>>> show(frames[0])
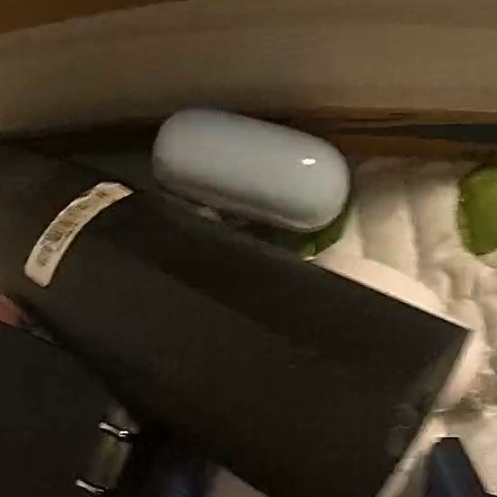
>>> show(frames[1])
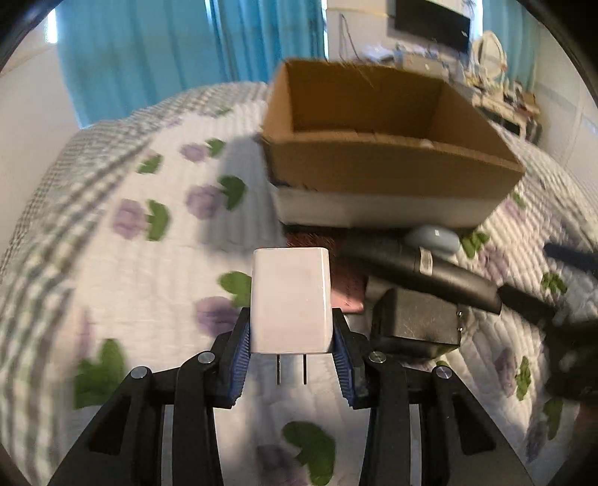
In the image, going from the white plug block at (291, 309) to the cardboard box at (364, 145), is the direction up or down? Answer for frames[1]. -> up
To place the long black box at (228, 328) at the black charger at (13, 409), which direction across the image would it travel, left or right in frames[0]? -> left
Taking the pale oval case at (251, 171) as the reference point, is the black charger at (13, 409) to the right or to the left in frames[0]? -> left
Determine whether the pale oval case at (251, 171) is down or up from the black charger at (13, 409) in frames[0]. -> up
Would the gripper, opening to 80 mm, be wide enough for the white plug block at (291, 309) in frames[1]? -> yes
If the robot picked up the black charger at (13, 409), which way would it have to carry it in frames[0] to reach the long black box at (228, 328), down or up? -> up
